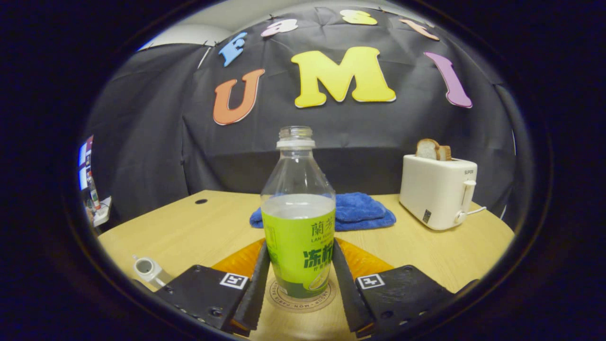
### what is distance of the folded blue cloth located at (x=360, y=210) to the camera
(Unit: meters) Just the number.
0.316

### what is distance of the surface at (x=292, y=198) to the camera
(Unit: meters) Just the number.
0.104

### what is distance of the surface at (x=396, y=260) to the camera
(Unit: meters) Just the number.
0.176

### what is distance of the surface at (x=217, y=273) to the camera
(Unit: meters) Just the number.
0.061

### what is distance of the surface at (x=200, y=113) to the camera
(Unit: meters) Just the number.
0.736

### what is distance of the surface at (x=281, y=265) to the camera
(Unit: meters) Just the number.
0.108

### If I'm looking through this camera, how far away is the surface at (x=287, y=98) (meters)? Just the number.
0.520

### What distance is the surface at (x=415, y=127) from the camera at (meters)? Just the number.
0.361

